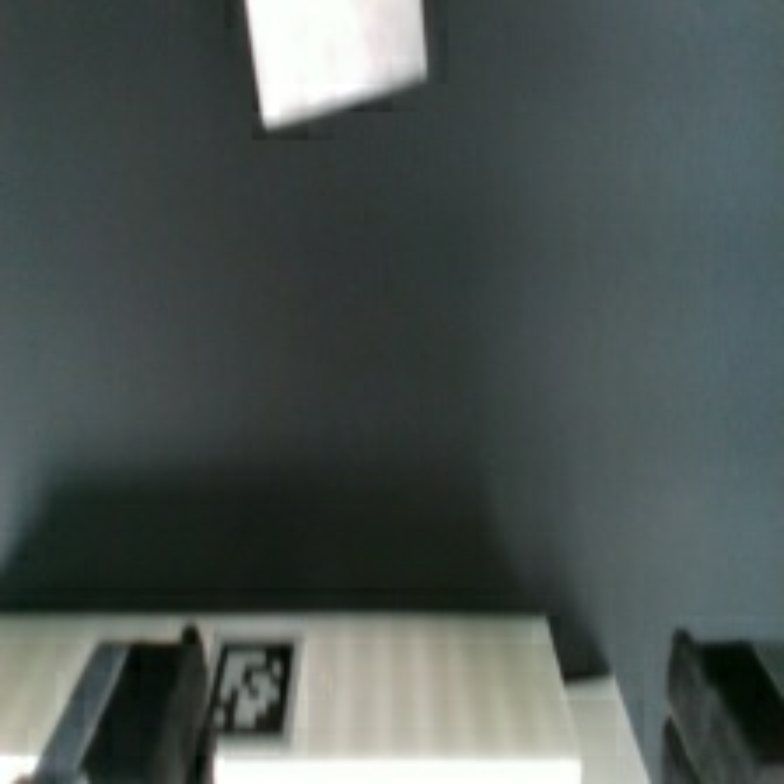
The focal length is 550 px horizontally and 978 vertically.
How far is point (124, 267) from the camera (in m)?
0.14
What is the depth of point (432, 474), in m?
0.15
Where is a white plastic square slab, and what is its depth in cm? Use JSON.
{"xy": [313, 57], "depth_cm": 9.8}
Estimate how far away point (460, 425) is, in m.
0.15
